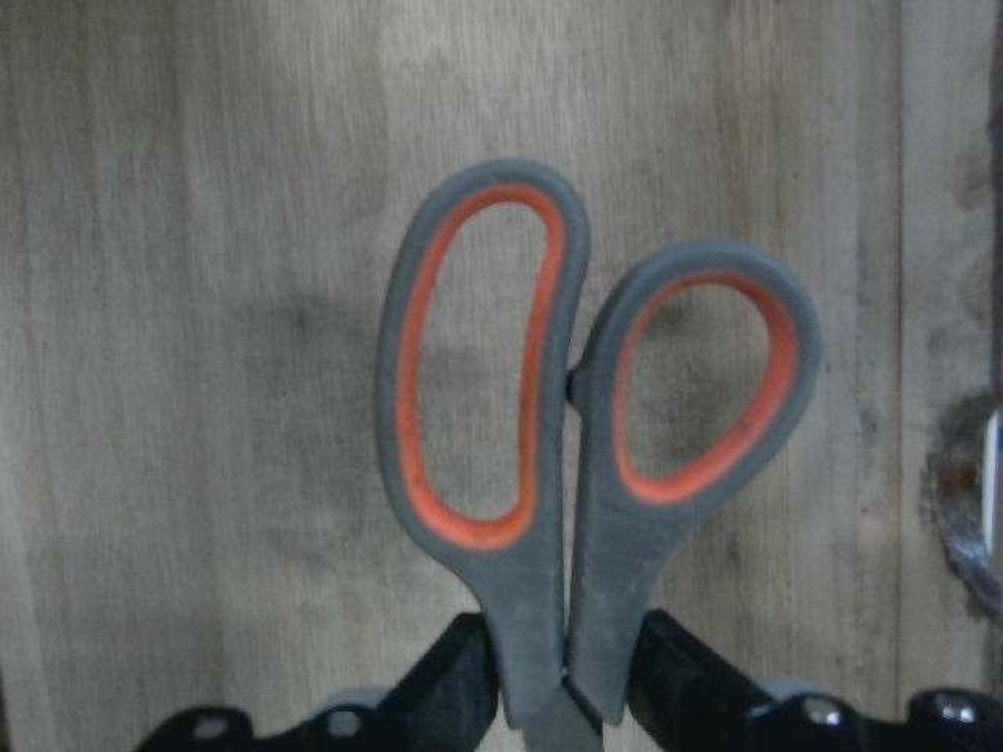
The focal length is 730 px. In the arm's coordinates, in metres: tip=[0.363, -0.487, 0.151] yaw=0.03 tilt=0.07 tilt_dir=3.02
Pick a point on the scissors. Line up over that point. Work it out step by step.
Scissors: pixel (561, 682)
Going straight down, the gripper lands at: (558, 640)
Error right in the image: about 0.001 m
Error up in the image: about 0.003 m
Image right, in the arm's axes = (cos(yaw), sin(yaw)) = (cos(0.03), sin(0.03)) = (1.000, 0.030)
Image up, in the arm's axes = (-sin(yaw), cos(yaw)) = (-0.030, 1.000)
Move = error right * image right + error up * image up = 0.001 * (1.000, 0.030) + 0.003 * (-0.030, 1.000) = (0.001, 0.003) m
New position = tip + move = (0.363, -0.487) + (0.001, 0.003) = (0.364, -0.484) m
Distance to move = sqrt(0.001^2 + 0.003^2) = 0.003 m
Lined up before the move (within 0.02 m)? 0.003 < 0.02, so yes
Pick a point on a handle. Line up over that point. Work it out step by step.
Handle: pixel (506, 556)
Going straight down, the gripper lands at: (558, 640)
Error right in the image: about -0.009 m
Error up in the image: about 0.028 m
Image right, in the arm's axes = (cos(yaw), sin(yaw)) = (cos(0.03), sin(0.03)) = (1.000, 0.030)
Image up, in the arm's axes = (-sin(yaw), cos(yaw)) = (-0.030, 1.000)
Move = error right * image right + error up * image up = -0.009 * (1.000, 0.030) + 0.028 * (-0.030, 1.000) = (-0.010, 0.028) m
New position = tip + move = (0.363, -0.487) + (-0.010, 0.028) = (0.353, -0.459) m
Distance to move = sqrt((-0.010)^2 + 0.028^2) = 0.030 m
Lined up before the move (within 0.02 m)? 0.030 >= 0.02, so no
